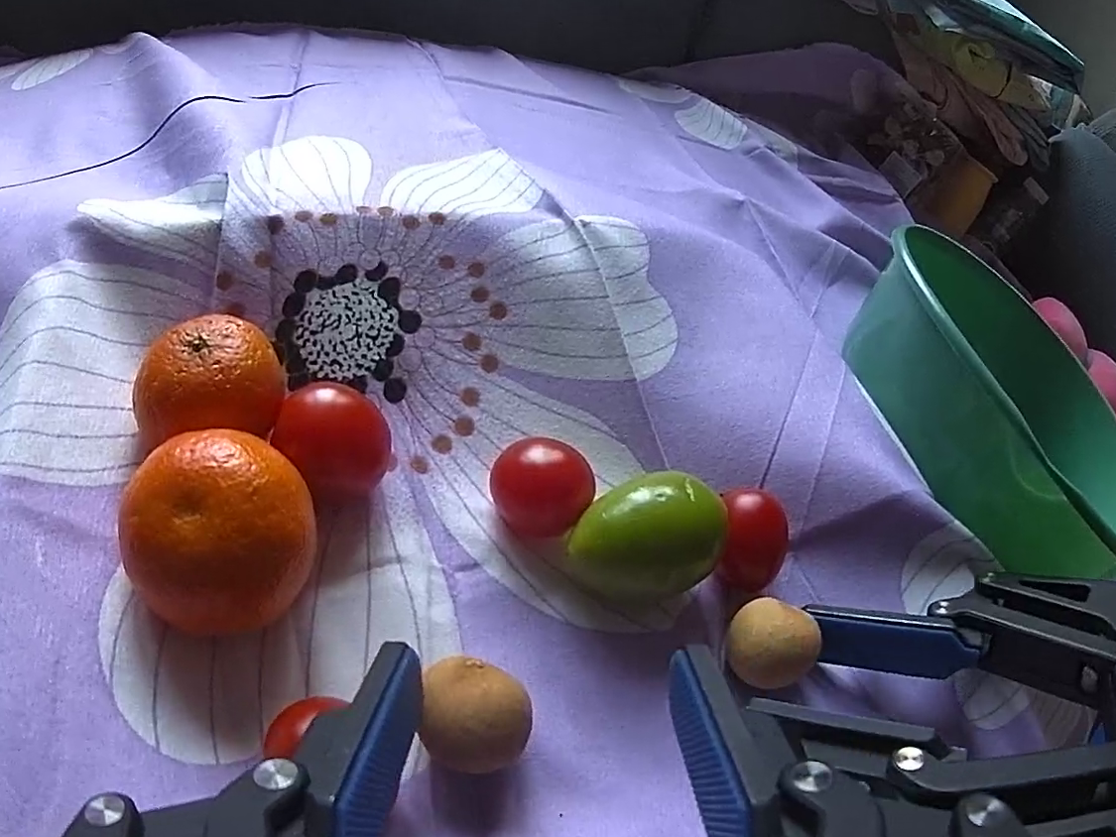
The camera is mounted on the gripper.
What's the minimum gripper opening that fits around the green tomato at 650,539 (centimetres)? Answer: 4.2 centimetres
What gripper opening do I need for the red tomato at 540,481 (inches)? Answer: 1.1 inches
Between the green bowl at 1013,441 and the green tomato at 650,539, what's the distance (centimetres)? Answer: 12.9 centimetres
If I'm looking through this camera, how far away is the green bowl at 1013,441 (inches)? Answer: 6.1 inches
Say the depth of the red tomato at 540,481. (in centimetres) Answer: 15.7 centimetres
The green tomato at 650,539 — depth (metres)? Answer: 0.150 metres
